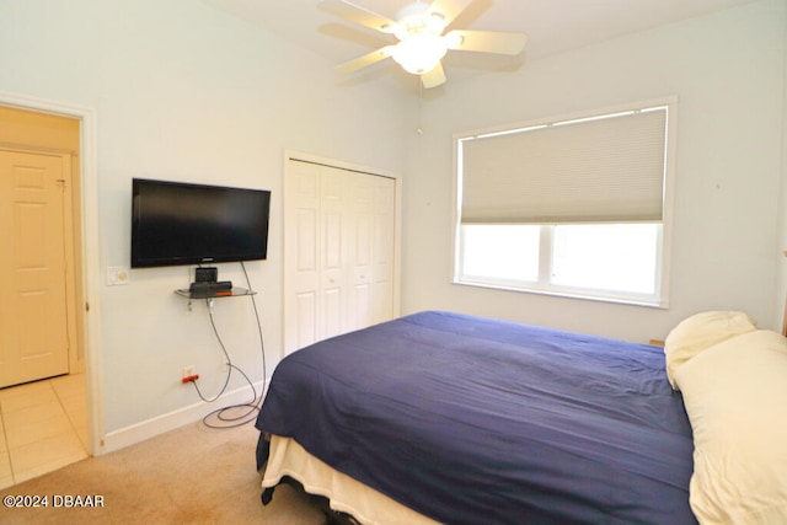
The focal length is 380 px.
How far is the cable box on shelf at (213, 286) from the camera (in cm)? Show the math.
Endpoints: (189, 288), (232, 285)
True size ≈ 30.8 cm
Size in pixels = √((232 - 189)² + (288 - 285)²) = 43 px
Distance = focal length · true size / size in pixels = 380 · 30.8 / 43 = 272.2 cm
